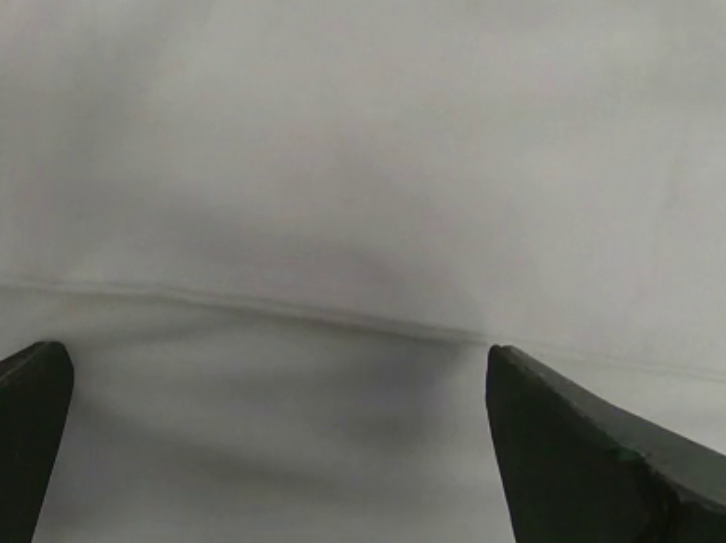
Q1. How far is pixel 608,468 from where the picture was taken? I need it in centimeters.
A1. 9.2 centimeters.

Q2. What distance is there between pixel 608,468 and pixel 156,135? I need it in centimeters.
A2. 10.6 centimeters.

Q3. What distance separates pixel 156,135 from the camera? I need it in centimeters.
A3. 14.7 centimeters.

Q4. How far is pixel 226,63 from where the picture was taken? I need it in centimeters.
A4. 14.9 centimeters.

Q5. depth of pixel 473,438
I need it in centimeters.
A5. 17.1 centimeters.

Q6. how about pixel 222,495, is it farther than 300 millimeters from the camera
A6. No.

